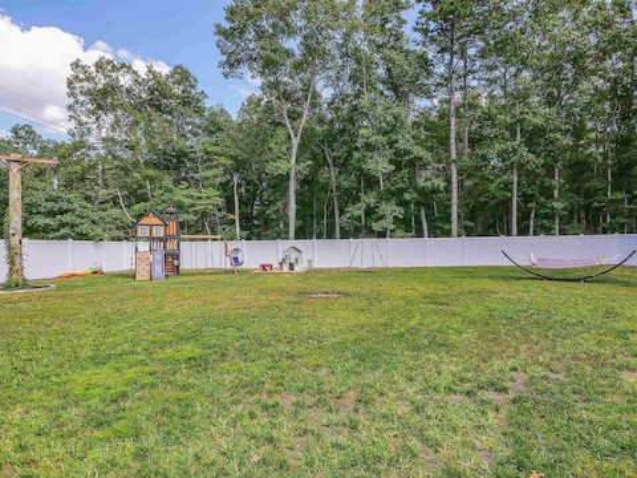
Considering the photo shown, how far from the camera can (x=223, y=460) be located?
192 centimetres

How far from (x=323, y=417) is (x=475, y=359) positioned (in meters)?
1.75

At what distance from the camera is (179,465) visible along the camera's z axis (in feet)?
6.21

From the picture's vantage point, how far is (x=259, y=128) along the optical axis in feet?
74.6

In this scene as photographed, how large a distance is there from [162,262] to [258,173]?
527 inches

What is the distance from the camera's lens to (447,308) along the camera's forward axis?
18.7ft

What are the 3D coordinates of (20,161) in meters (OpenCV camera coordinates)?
(-7.69, -2.01, 9.87)

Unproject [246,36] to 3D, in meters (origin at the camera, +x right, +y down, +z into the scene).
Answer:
(-3.82, -10.87, 19.70)

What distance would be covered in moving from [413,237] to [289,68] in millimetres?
11611

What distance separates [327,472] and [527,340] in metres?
3.06

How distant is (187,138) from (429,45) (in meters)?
15.9

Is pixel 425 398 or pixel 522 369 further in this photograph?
pixel 522 369

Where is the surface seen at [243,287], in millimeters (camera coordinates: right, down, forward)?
(-1908, 1253, 9479)

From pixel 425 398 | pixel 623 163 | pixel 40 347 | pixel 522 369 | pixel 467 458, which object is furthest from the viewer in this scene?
pixel 623 163

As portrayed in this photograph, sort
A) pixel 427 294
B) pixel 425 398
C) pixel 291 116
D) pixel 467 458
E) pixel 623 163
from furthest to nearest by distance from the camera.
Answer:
1. pixel 291 116
2. pixel 623 163
3. pixel 427 294
4. pixel 425 398
5. pixel 467 458

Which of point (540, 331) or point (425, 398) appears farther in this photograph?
point (540, 331)

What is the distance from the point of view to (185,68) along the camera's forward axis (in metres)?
25.5

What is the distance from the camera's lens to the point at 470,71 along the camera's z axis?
1862 cm

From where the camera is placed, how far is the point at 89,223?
17723 mm

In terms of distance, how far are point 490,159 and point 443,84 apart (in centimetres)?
475

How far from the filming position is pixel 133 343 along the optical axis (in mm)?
4250

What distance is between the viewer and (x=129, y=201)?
78.0 ft

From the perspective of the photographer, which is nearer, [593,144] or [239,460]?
[239,460]
